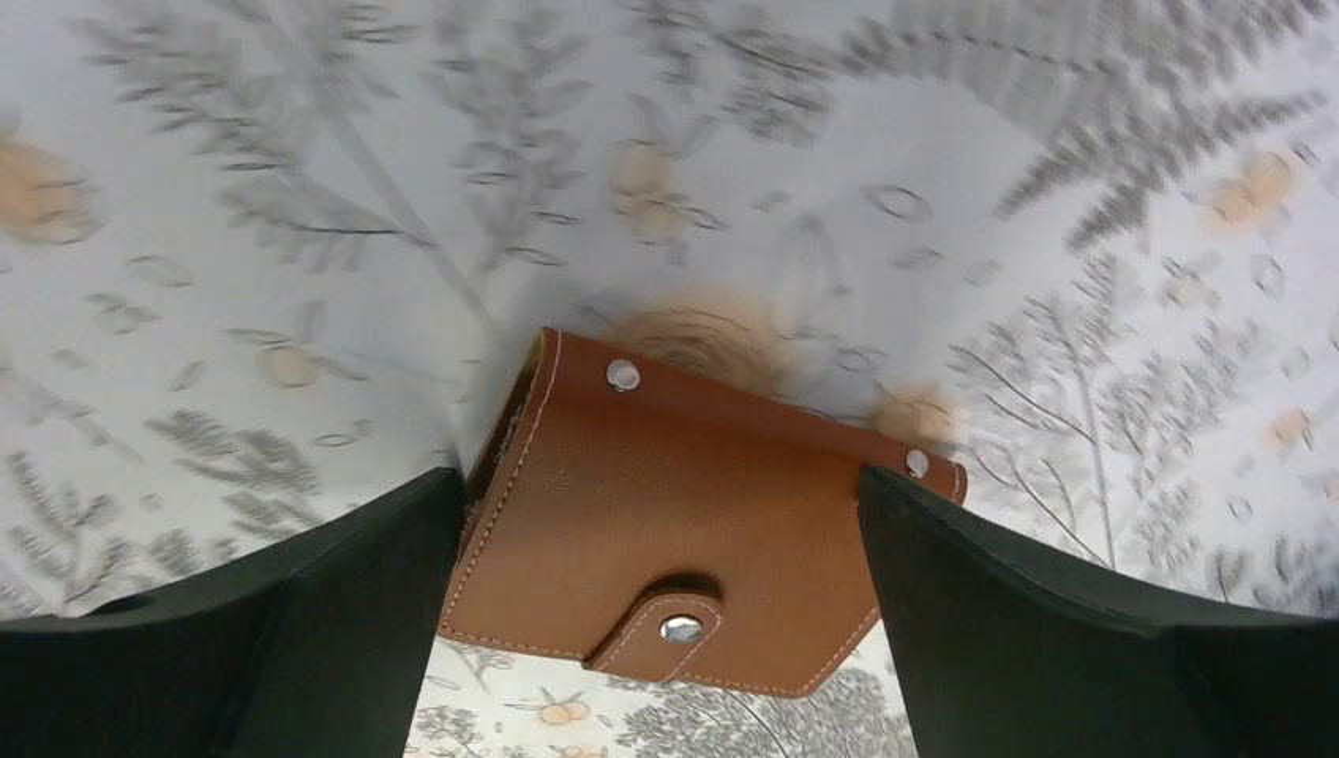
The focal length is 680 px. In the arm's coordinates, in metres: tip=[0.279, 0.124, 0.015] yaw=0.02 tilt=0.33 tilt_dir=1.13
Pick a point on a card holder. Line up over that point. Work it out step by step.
Card holder: pixel (662, 564)
Going straight down, the gripper lands at: (662, 471)
Error right in the picture ≈ -0.001 m
Error up in the picture ≈ -0.017 m
Picture right, in the arm's axes = (cos(yaw), sin(yaw)) = (cos(0.02), sin(0.02)) = (1.000, 0.020)
Picture up, in the arm's axes = (-sin(yaw), cos(yaw)) = (-0.020, 1.000)
Move = error right × picture right + error up × picture up = -0.001 × (1.000, 0.020) + (-0.017) × (-0.020, 1.000) = (-0.001, -0.017) m
New position = tip + move = (0.279, 0.124) + (-0.001, -0.017) = (0.278, 0.107) m
Length of the move = √((-0.001)² + (-0.017)²) = 0.017 m
Lined up before moving (within 0.02 m)? 0.017 < 0.02, so yes
